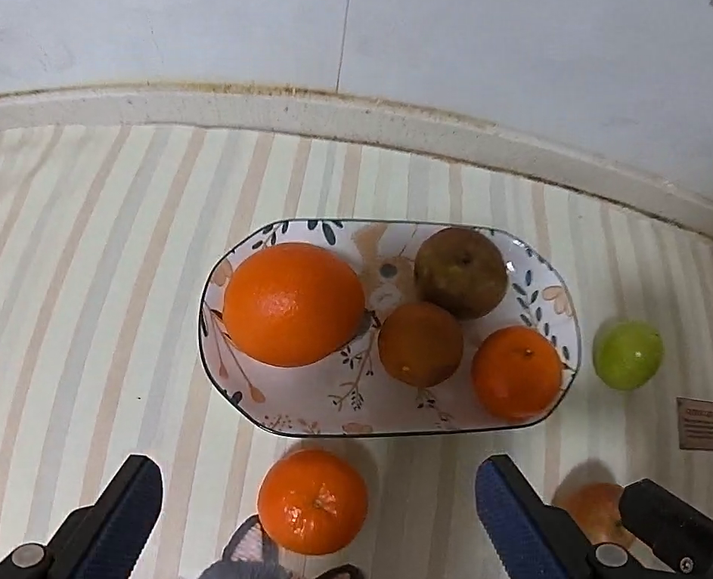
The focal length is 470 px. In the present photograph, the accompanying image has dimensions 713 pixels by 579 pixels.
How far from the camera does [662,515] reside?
0.352 feet

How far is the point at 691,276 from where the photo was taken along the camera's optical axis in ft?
1.36

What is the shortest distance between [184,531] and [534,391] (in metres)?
0.24

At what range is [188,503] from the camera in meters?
0.27

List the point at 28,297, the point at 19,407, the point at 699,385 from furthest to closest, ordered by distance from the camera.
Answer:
the point at 699,385 → the point at 28,297 → the point at 19,407

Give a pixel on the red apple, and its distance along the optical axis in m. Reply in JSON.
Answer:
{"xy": [591, 509], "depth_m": 0.246}

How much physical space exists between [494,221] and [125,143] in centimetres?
35.0

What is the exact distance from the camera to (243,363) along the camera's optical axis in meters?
0.30

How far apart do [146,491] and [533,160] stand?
0.43 meters

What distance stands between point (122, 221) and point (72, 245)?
49 millimetres

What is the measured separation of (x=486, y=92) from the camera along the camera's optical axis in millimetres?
366

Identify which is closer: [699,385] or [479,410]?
[479,410]

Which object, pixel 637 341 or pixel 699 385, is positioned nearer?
pixel 637 341

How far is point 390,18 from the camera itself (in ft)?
1.02

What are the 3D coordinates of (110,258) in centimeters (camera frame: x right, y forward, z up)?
(-19.7, 33.6, 2.8)

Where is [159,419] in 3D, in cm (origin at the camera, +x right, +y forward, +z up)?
(-13.3, 28.7, -8.7)

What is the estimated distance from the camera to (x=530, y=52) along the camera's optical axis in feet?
1.05

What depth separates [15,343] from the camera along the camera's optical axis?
0.29 m
